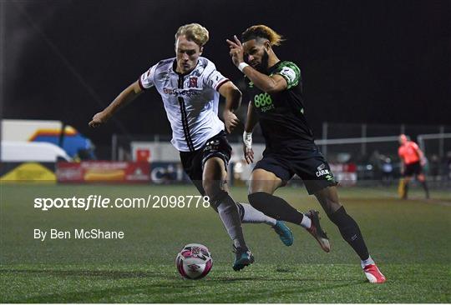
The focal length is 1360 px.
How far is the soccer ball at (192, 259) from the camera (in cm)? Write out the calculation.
Edge pixels: (175, 261), (212, 261)
Actual span ≈ 30.4 cm
Span in pixels = 212 - 175 = 37 px
Distance from the camera = focal length × actual span / span in pixels = 1360 × 30.4 / 37 = 1117.4 cm
